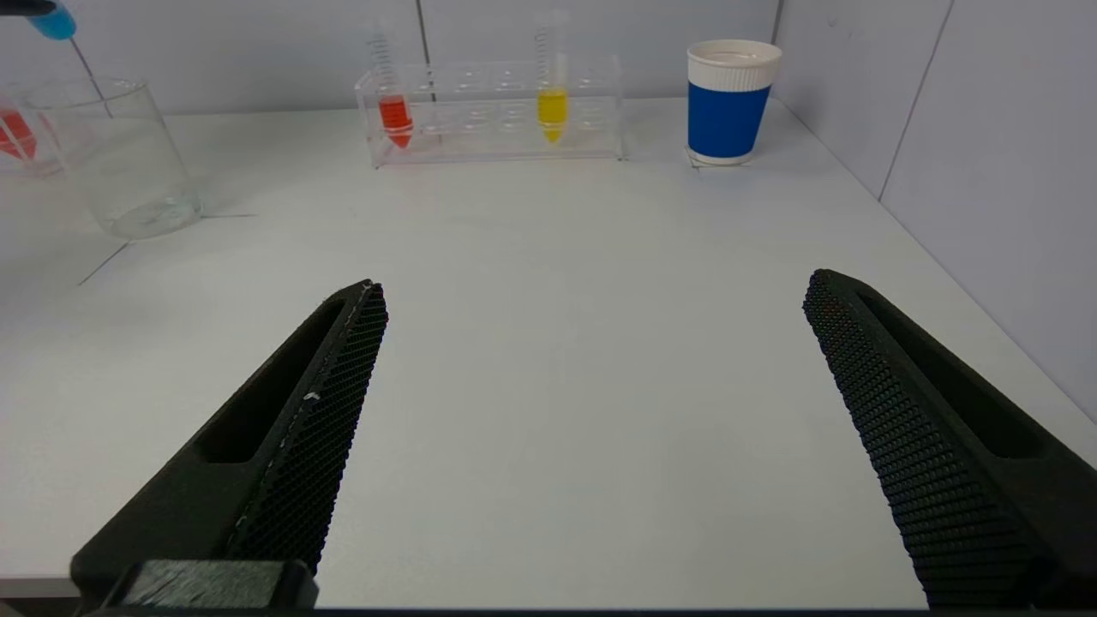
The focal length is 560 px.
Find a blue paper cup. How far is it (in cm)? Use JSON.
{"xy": [733, 65], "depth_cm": 44.0}
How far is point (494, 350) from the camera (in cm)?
31.8
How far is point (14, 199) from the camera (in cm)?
50.2
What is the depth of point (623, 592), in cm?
20.9
